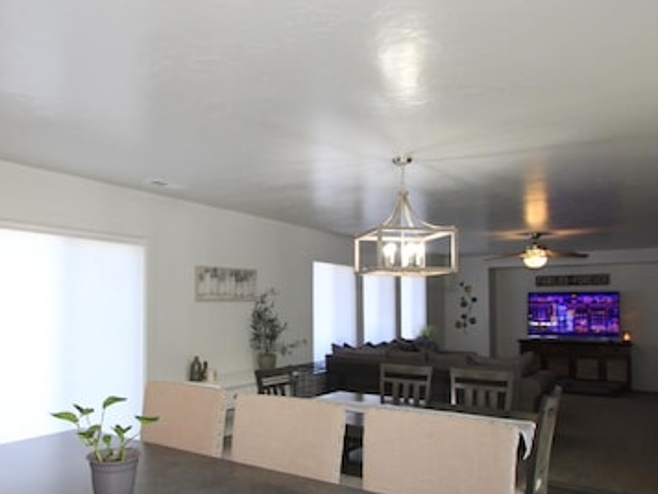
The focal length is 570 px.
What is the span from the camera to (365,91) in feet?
8.75

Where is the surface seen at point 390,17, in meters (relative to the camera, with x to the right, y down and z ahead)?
(0.20, -0.77, 1.98)

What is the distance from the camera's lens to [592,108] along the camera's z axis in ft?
9.77

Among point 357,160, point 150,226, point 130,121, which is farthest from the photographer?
point 150,226

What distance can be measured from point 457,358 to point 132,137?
4501 millimetres

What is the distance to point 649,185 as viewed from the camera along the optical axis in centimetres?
489

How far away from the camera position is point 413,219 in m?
4.08

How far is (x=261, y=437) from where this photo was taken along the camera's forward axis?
83.0 inches

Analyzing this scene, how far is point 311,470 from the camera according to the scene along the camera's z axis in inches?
78.1

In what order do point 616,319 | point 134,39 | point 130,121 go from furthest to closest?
point 616,319 → point 130,121 → point 134,39

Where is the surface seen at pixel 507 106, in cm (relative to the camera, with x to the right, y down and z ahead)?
(85, -68, 291)

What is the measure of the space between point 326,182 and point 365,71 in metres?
2.17

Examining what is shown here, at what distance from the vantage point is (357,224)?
7.13 m

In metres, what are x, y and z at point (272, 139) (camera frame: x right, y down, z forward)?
(-0.35, -0.63, 3.41)

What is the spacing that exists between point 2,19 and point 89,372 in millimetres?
3152

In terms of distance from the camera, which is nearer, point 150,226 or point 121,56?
point 121,56

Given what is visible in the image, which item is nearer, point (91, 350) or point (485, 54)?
point (485, 54)

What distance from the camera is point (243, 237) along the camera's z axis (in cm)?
620

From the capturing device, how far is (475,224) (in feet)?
23.5

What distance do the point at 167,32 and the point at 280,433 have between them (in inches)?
59.8

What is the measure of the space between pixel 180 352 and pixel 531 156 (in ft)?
11.3

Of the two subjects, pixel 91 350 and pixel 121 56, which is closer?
pixel 121 56

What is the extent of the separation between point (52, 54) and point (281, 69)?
0.91 metres
